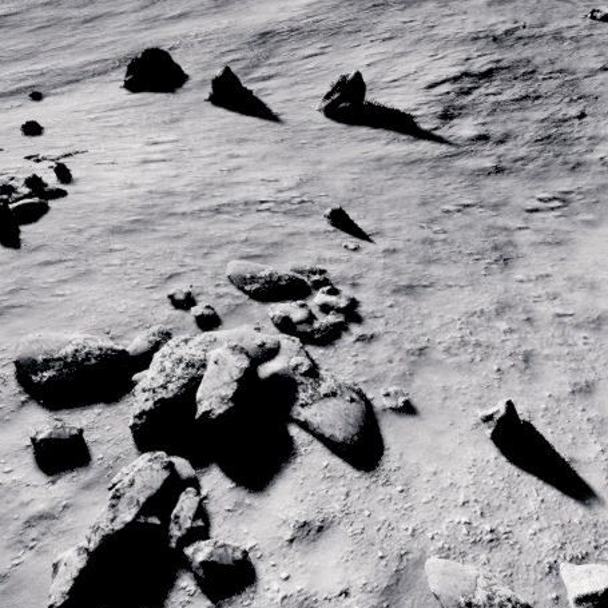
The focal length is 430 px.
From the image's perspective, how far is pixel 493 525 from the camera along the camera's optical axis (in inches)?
242

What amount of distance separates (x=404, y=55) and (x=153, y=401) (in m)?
33.7

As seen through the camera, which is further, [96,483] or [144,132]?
[144,132]

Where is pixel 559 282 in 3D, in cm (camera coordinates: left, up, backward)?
(-681, 62, -1169)

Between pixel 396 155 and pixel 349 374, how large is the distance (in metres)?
13.9

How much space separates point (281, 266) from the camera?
11.4m

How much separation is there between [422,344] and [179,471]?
5491mm

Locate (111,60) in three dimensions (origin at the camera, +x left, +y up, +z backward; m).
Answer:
(20.10, 25.38, -41.65)

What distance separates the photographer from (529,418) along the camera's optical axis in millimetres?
7838

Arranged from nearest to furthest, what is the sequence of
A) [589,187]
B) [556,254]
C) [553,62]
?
[556,254], [589,187], [553,62]

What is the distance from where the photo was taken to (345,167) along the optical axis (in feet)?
59.0

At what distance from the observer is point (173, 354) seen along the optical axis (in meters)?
7.89

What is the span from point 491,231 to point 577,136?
36.2 ft

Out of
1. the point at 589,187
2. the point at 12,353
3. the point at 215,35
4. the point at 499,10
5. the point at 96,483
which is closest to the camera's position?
the point at 96,483

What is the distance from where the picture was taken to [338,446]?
6872mm

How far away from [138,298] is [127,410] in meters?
3.31

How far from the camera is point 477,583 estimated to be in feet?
17.8

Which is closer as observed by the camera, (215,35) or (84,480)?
(84,480)

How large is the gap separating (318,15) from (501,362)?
1872 inches

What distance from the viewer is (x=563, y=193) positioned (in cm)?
1622

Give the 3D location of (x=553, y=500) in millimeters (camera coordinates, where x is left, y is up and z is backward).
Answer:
(-3549, -2764, -6540)

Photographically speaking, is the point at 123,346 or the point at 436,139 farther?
the point at 436,139

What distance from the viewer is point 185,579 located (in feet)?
17.3
